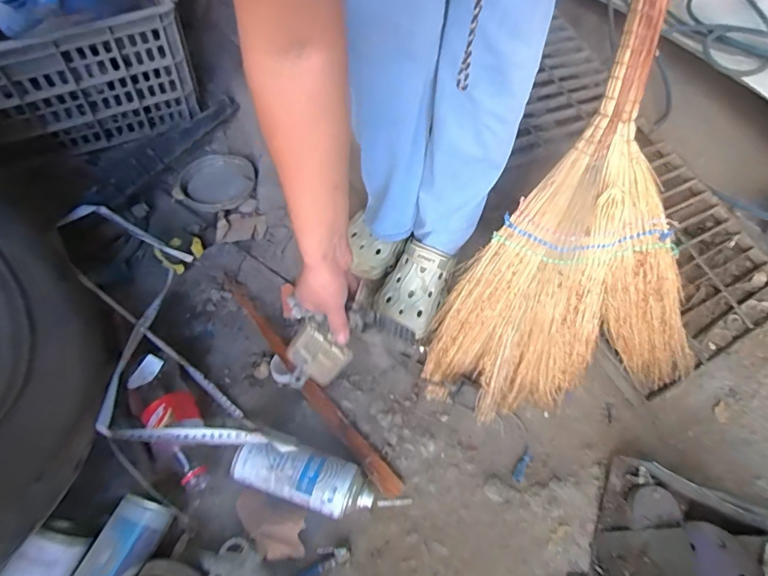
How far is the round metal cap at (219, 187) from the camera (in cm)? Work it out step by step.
Opposite edges: (176, 185), (255, 185)
Physical span: about 15.9 cm
Span in pixels = 255 - 176 = 79 px
Focal length: about 450 px
Distance from the camera = focal length * physical span / span in pixels = 450 * 15.9 / 79 = 90.6 cm
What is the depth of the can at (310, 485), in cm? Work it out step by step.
Opposite edges: (235, 452), (372, 501)
Physical span: about 19.3 cm
Span in pixels = sqrt((372 - 235)^2 + (501 - 452)^2) = 145 px
Distance from the camera = focal length * physical span / span in pixels = 450 * 19.3 / 145 = 59.9 cm
